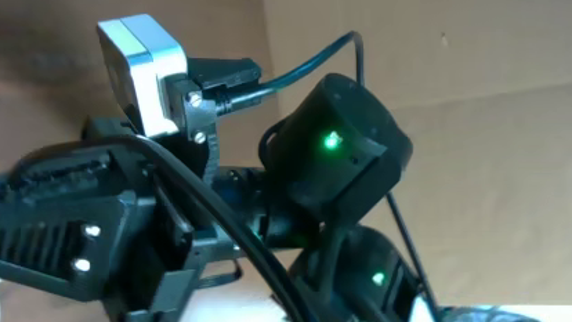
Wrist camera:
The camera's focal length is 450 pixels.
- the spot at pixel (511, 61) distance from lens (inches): 29
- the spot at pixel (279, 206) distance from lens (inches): 10
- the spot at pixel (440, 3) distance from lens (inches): 31
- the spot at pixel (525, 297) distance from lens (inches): 31
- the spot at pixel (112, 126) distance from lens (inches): 10
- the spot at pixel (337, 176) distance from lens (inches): 10
